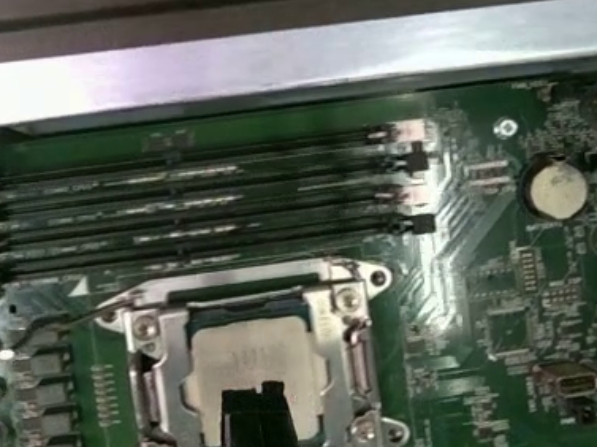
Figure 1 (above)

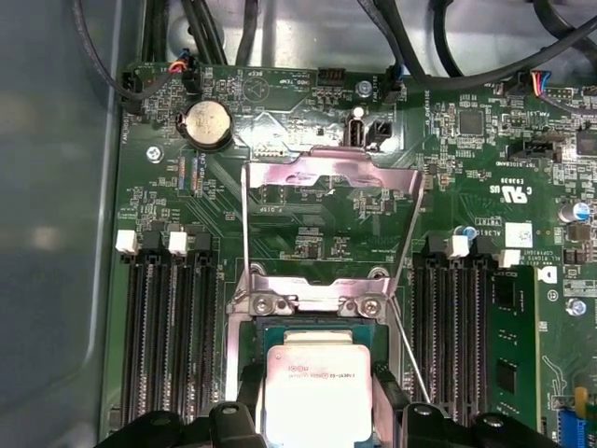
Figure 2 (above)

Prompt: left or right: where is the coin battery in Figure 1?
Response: Right

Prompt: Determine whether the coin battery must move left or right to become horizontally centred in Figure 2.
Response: Right

